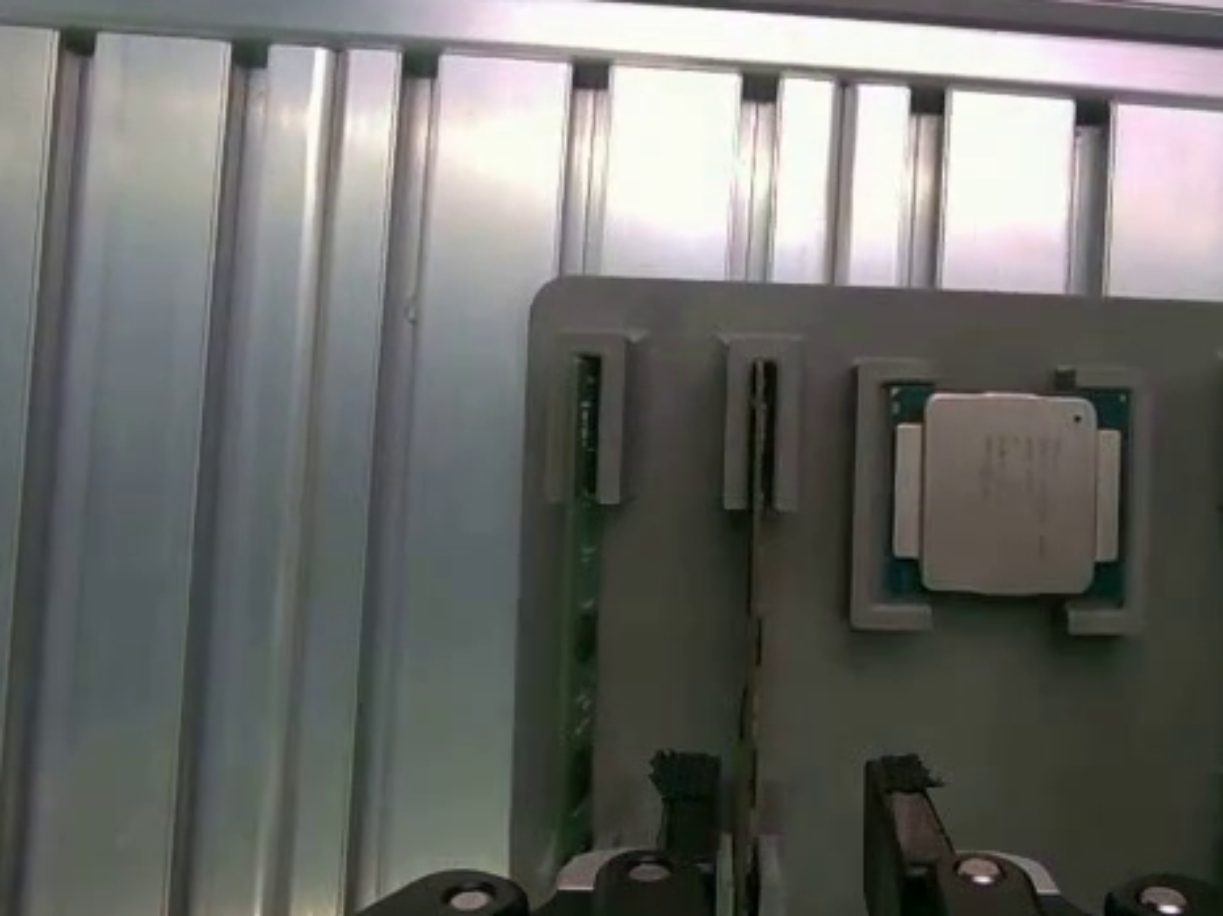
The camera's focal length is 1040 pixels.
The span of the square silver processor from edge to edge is 1.5 in.
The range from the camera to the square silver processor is 8.7 in.
